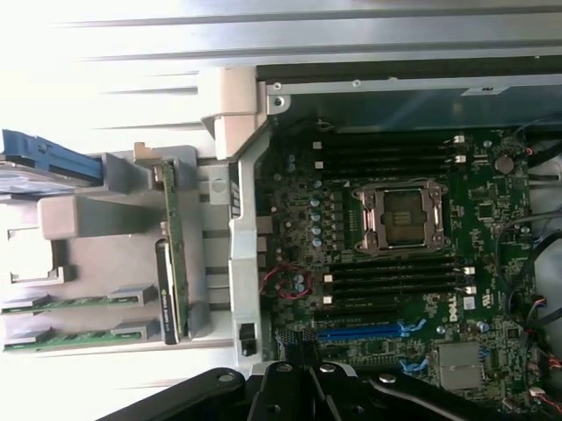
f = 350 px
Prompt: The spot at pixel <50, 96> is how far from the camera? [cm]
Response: 37.9 centimetres.

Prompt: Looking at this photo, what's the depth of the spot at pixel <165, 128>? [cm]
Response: 38.0 centimetres.

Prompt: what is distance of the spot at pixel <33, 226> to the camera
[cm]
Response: 36.0 centimetres.

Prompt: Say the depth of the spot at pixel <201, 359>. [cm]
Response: 37.2 centimetres.

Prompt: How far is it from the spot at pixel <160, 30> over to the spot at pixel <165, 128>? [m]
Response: 0.113 metres.

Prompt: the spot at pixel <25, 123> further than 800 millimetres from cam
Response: Nope.

